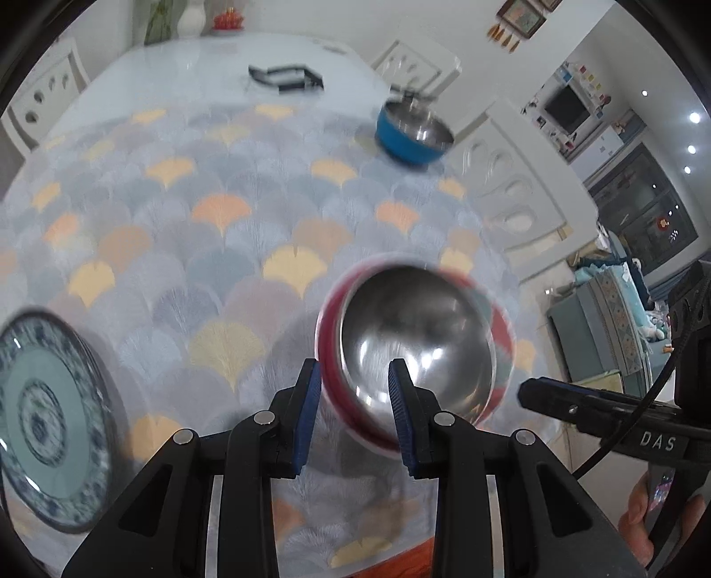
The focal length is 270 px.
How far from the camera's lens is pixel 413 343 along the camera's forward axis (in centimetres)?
17.1

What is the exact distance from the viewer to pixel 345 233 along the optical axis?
10.51 inches

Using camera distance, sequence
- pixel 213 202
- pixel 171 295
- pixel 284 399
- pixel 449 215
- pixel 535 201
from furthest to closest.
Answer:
pixel 535 201 > pixel 449 215 > pixel 213 202 > pixel 171 295 > pixel 284 399

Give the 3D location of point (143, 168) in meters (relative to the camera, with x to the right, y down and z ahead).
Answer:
(-0.232, -0.143, 0.212)

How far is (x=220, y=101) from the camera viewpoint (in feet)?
1.031

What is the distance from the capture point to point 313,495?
15.8cm

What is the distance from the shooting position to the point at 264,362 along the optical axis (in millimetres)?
190

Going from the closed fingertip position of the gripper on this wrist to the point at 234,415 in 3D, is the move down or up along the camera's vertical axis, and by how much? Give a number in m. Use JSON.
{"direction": "down", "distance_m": 0.047}

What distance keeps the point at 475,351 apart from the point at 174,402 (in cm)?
21.6

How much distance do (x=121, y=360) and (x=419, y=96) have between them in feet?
1.973

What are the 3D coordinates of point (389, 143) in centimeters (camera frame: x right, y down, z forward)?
(5.1, -21.5, 33.8)

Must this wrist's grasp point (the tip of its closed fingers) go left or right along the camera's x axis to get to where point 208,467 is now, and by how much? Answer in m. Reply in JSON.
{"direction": "left", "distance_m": 0.043}

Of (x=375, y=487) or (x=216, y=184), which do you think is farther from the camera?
(x=216, y=184)

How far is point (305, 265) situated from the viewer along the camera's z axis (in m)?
0.236

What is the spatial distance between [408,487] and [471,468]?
17.1cm

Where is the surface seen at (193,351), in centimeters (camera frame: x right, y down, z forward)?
(-11.6, 4.0, 17.3)

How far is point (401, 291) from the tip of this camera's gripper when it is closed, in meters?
0.061

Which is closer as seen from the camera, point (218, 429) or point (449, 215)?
point (218, 429)

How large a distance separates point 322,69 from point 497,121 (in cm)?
41.8

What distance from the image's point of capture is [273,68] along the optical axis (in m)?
0.395

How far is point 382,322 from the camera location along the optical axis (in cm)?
16.4

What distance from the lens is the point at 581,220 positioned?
1.021ft

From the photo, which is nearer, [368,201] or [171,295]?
[171,295]

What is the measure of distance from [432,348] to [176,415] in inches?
7.28

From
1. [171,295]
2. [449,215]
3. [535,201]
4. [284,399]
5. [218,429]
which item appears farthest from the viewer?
[535,201]

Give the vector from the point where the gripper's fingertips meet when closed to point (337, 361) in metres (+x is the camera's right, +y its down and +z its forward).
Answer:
(-0.007, -0.002, 0.007)

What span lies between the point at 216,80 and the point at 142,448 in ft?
1.854
